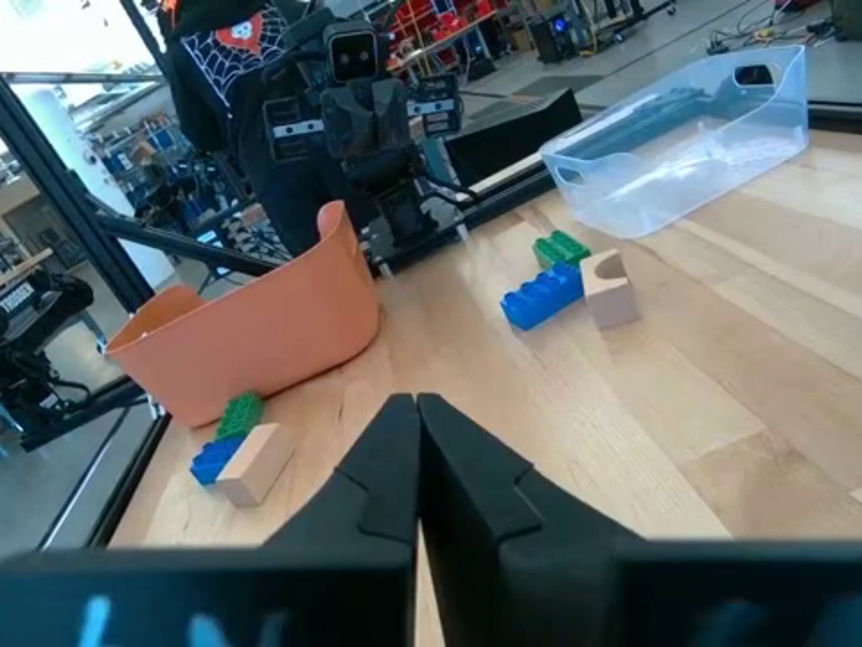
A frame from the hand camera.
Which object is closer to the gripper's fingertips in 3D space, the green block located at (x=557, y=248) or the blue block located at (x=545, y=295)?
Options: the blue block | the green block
the blue block
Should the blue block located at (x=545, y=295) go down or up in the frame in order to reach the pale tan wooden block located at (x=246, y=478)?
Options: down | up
down
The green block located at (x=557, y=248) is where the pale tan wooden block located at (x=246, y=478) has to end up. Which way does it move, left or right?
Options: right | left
right
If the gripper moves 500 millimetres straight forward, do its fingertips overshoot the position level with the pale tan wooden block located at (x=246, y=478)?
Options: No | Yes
Yes
